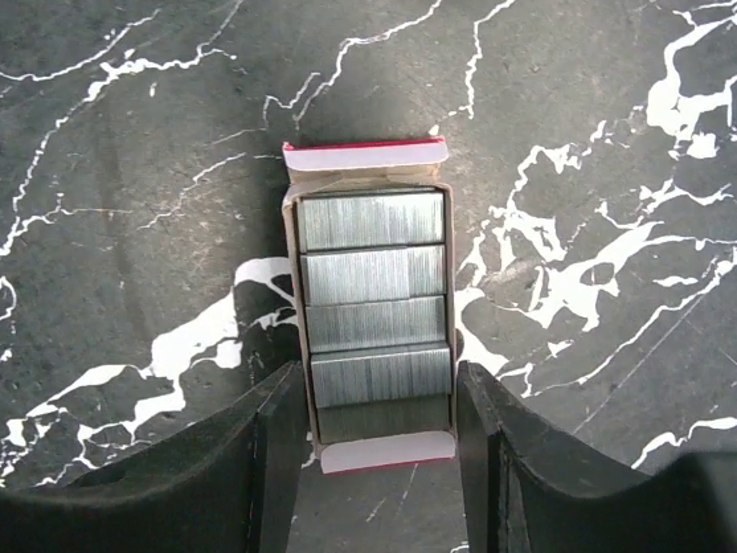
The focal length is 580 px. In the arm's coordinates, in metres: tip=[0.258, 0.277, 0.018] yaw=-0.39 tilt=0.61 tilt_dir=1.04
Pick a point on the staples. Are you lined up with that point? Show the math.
Staples: pixel (372, 300)
Spot straight below the gripper: (379, 374)
Error right in the image ≈ -0.002 m
Error up in the image ≈ 0.021 m
Image right, in the arm's axes = (cos(yaw), sin(yaw)) = (cos(-0.39), sin(-0.39)) = (0.925, -0.380)
Image up, in the arm's axes = (-sin(yaw), cos(yaw)) = (0.380, 0.925)
Move = error right · image right + error up · image up = -0.002 · (0.925, -0.380) + 0.021 · (0.380, 0.925) = (0.006, 0.020) m
New position = tip + move = (0.258, 0.277) + (0.006, 0.020) = (0.264, 0.297) m
Length of the move = √(0.006² + 0.020²) = 0.021 m
Lined up (within 0.02 m)? 0.021 ≥ 0.02, so no
